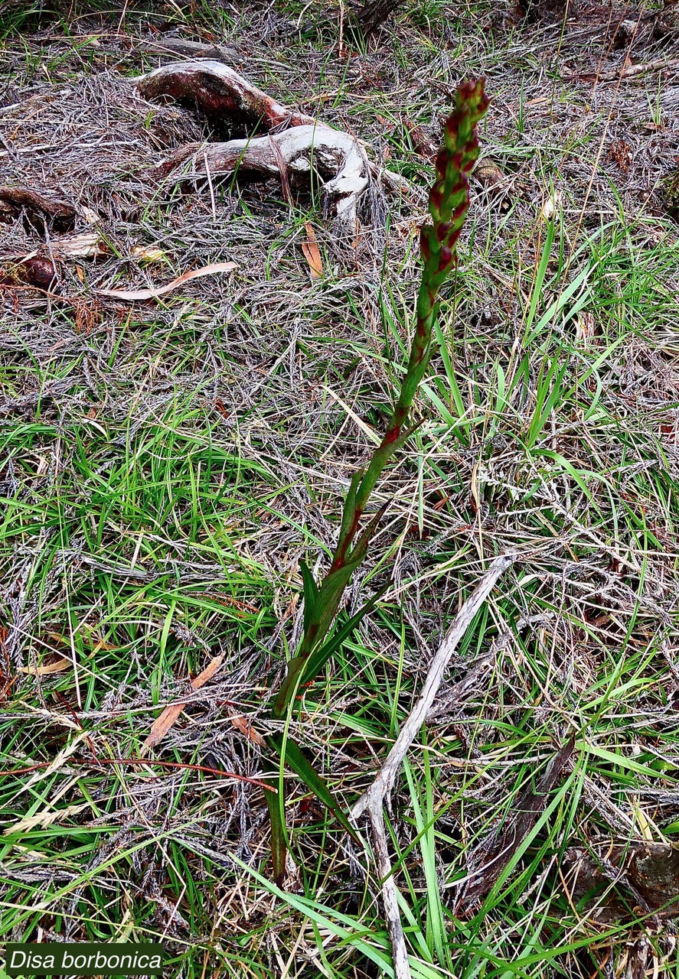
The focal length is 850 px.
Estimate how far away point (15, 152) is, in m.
1.122
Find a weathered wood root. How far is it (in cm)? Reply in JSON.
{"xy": [269, 149], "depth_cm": 111.5}
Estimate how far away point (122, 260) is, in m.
1.024
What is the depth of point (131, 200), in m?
1.100
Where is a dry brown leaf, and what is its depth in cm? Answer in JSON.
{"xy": [168, 286], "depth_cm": 100.6}
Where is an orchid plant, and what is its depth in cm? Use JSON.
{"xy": [395, 437], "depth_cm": 52.1}
